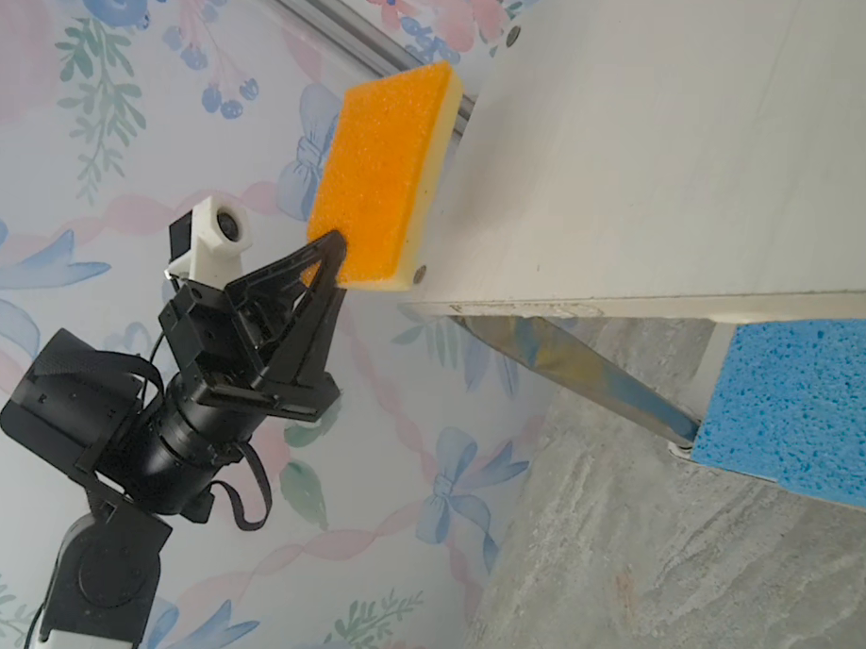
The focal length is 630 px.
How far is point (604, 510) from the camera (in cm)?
67.1
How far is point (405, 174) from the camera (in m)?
0.347
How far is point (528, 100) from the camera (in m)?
0.369
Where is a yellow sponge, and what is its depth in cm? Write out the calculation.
Pixel: (396, 118)
Edges: (352, 287), (407, 72)
Size in the image = √((407 - 352)² + (287 - 72)²) = 222 px
Actual size ≈ 12.6 cm
Depth = focal length × actual size / size in the image = 630 × 12.6 / 222 = 35.8 cm
